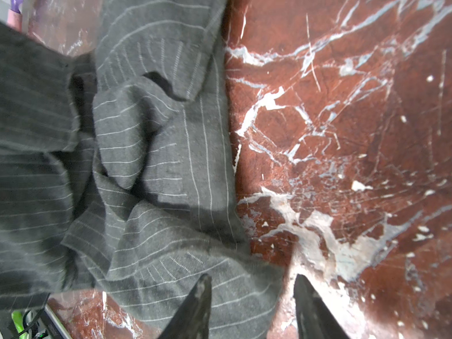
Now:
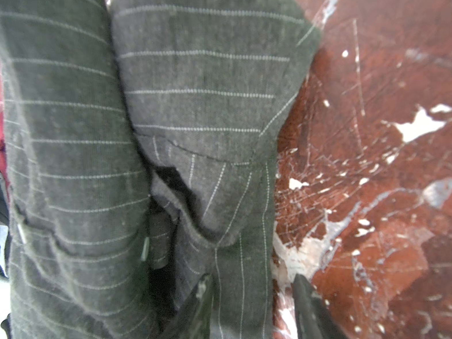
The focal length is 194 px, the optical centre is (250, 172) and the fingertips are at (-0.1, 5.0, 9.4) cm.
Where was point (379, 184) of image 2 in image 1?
[445, 197]
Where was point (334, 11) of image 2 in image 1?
[425, 39]
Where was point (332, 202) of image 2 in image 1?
[394, 207]
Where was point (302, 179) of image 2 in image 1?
[366, 183]
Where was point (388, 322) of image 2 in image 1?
[433, 320]
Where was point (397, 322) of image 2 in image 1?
[441, 321]
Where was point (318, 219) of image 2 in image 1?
[376, 220]
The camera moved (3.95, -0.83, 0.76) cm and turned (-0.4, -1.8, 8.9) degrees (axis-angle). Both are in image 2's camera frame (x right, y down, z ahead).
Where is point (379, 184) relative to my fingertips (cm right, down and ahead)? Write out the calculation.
In image 1: (445, 197)
Lens distortion: small
Corrected for the turn = (445, 197) rotated by (0.4, 1.8, -8.9) degrees = (459, 164)
Shift in x = 459 - 379 = 80 px
Pixels from centre = 459 - 250 = 209 px
Depth = (focal length * move right - pixels from centre * move ahead) / shift = (194 * 3.95 - 209 * 0.76) / 80 = (766.3 - 158.84) / 80 = 607.46 / 80 = 7.6 cm
Right of the camera = (x - centre x) * depth / focal length = (379 - 250) * 7.6 / 194 = 5.1 cm
Down from the camera = (y - centre y) * depth / focal length = (184 - 172) * 7.6 / 194 = 0.5 cm
From the fingertips = (right, down, depth) - fingertips = (5.1, 0.5, 7.6) - (-0.1, 5.0, 9.4) = (5.2, -4.5, -1.8) cm
Between the fingers? no
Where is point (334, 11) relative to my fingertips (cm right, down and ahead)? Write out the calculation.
In image 1: (425, 39)
Lens distortion: small
Corrected for the turn = (425, 39) rotated by (0.4, 1.8, -8.9) degrees = (413, 6)
Shift in x = 413 - 334 = 79 px
Pixels from centre = 413 - 250 = 163 px
Depth = (focal length * move right - pixels from centre * move ahead) / shift = (194 * 3.95 - 163 * 0.76) / 79 = (766.3 - 123.88) / 79 = 642.42 / 79 = 8.1 cm
Right of the camera ~ 3.5 cm
Down from the camera ~ -6.3 cm
From the fingertips = (right, down, depth) - fingertips = (3.5, -6.3, 8.1) - (-0.1, 5.0, 9.4) = (3.6, -11.3, -1.3) cm
Between the fingers? no
